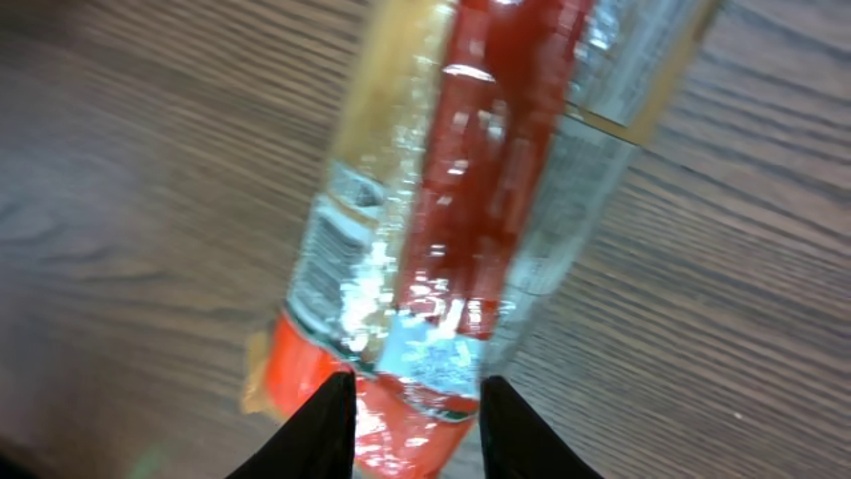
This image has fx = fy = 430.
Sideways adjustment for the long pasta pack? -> Right: 0.7 centimeters
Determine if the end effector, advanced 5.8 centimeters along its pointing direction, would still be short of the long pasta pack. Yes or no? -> No
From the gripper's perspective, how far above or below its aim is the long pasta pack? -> Up: 2.5 centimeters
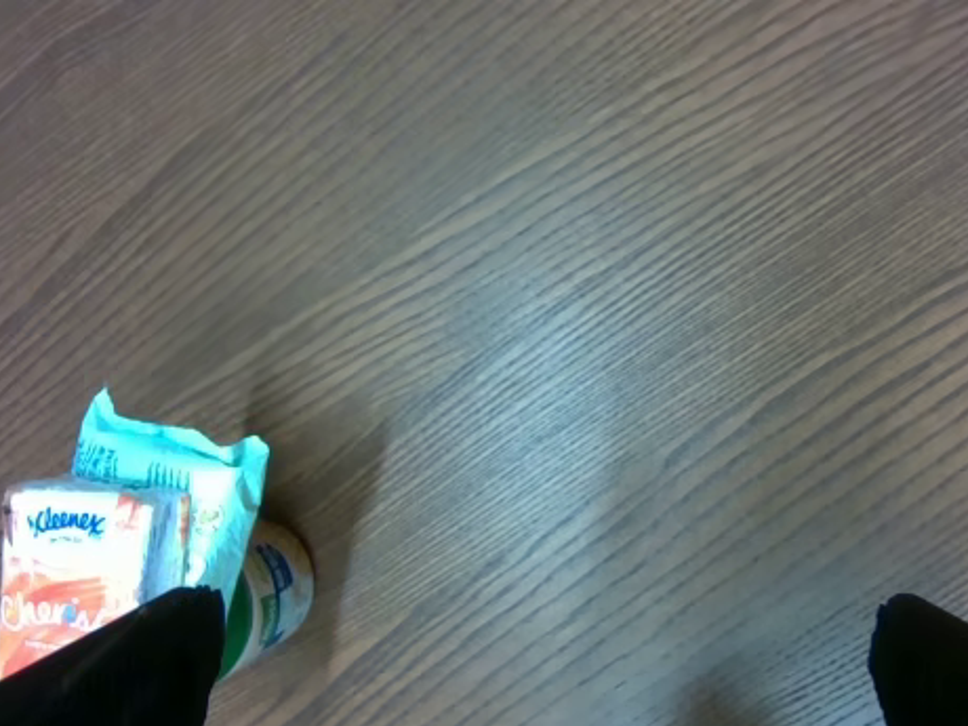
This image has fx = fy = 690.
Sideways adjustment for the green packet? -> Left: 15.4 centimeters
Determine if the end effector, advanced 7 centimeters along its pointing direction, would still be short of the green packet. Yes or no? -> Yes
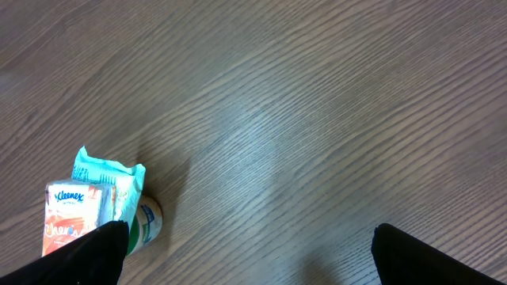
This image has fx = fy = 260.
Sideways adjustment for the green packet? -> Left: 15.4 centimeters
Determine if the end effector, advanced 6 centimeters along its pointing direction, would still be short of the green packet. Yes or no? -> Yes
